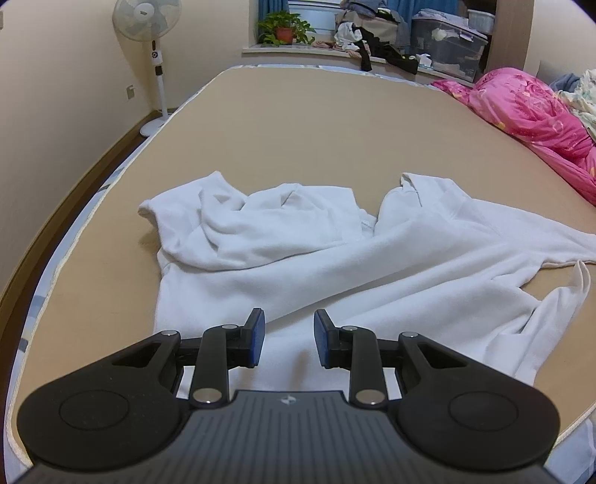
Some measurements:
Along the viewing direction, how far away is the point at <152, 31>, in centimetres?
Approximately 108.2 centimetres.

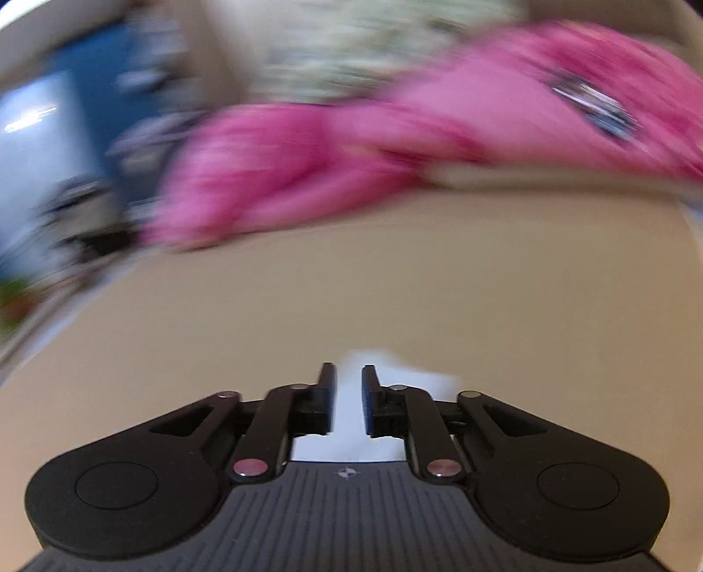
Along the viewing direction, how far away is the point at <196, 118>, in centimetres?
Approximately 151.9 centimetres.

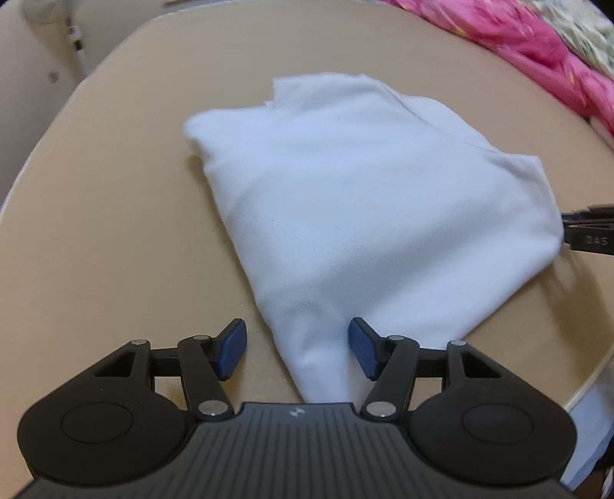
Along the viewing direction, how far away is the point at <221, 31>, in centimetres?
Approximately 51.1 centimetres.

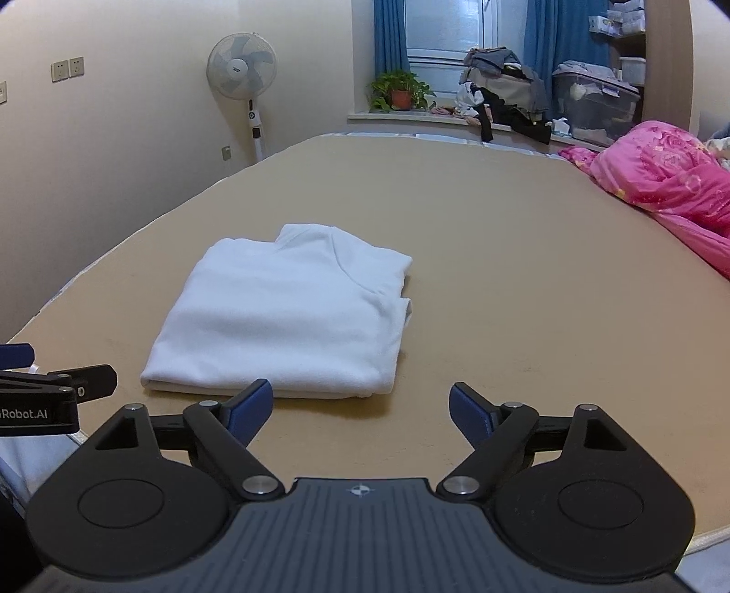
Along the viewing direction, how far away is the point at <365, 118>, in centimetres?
Approximately 180.7 centimetres.

